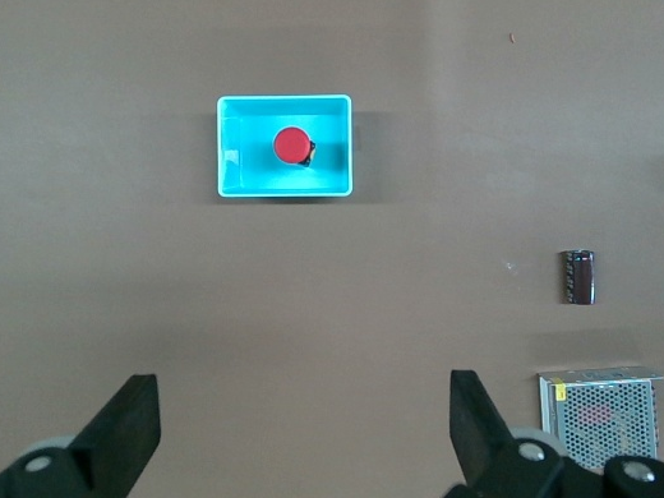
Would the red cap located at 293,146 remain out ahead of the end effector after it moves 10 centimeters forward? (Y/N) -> Y
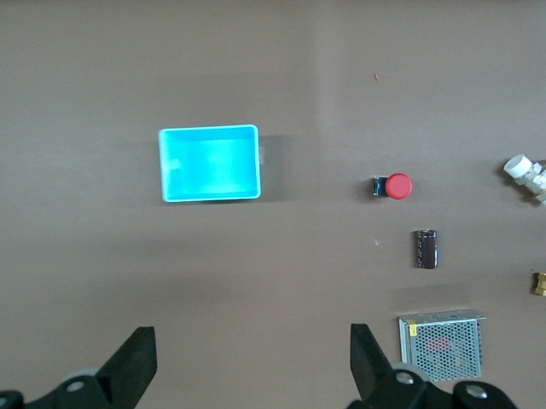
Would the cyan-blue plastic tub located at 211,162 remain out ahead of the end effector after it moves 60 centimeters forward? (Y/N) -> N
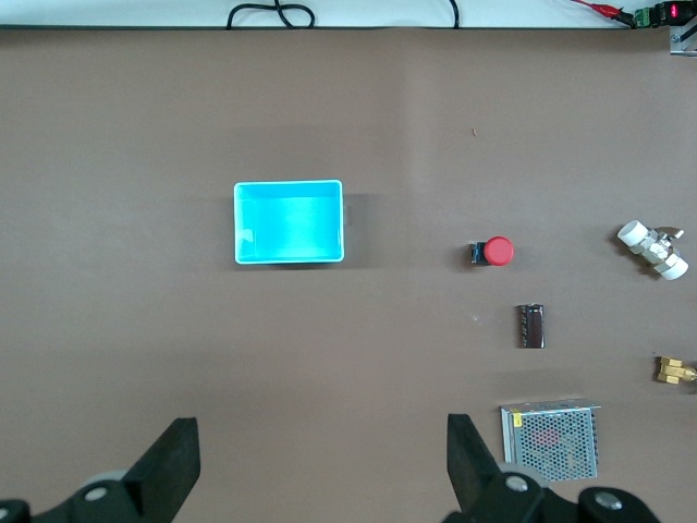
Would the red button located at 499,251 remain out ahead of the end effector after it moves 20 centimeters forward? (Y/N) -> Y
